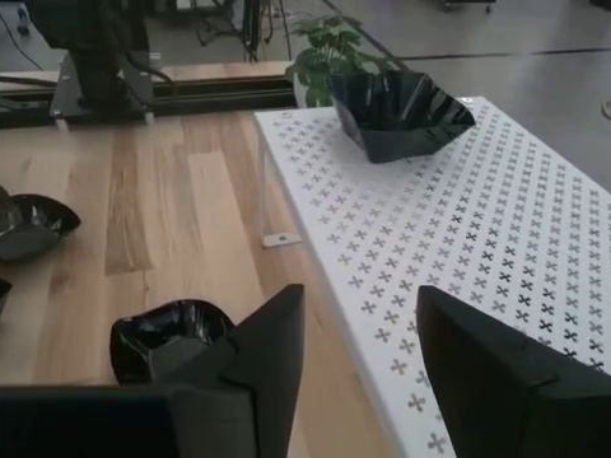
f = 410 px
The estimated depth of pixel (573, 160) from the camera is 2221 millimetres.
Pixel (600, 367) and pixel (94, 46) sit about 580 millimetres from each other.
Checking pixel (602, 36) against pixel (94, 46), the farther from the camera turns out to be pixel (602, 36).
The nearer to the camera, of pixel (209, 266) and pixel (143, 121), is pixel (209, 266).
Judging by eye, pixel (22, 102) is 546 millimetres from the camera.
From where the picture was taken, pixel (600, 367) is about 179 millimetres away.
